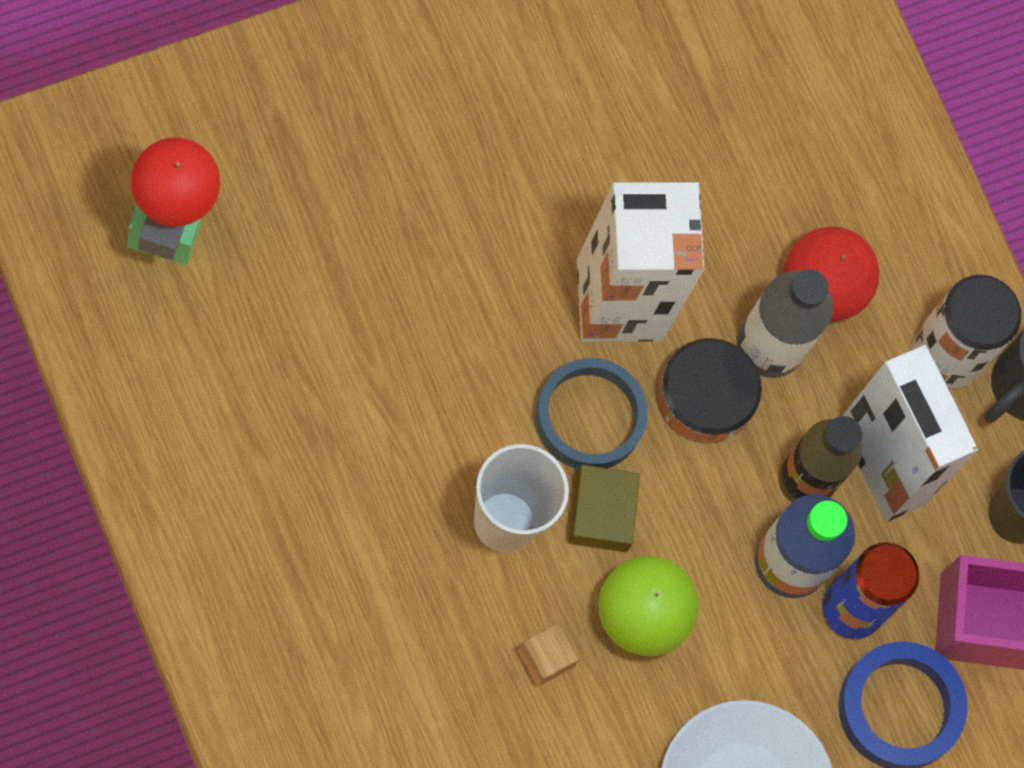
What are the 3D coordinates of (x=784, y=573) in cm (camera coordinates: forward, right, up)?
(302.3, 22.5, -15.6)

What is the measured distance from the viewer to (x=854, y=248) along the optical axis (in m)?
3.10

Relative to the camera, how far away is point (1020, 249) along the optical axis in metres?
3.97

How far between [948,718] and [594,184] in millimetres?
548

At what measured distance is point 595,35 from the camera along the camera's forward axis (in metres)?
3.20

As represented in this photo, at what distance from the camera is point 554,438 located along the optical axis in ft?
10.07

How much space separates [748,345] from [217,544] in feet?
1.57

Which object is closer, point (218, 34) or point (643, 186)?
point (643, 186)

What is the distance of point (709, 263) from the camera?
10.355ft

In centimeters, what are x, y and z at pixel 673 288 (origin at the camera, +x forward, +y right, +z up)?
(298.6, 13.2, 7.8)

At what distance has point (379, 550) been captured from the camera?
9.994 feet

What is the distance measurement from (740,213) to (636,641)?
411 mm

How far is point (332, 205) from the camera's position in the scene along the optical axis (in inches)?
123.06

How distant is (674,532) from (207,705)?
419mm

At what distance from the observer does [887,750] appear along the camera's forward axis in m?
3.03
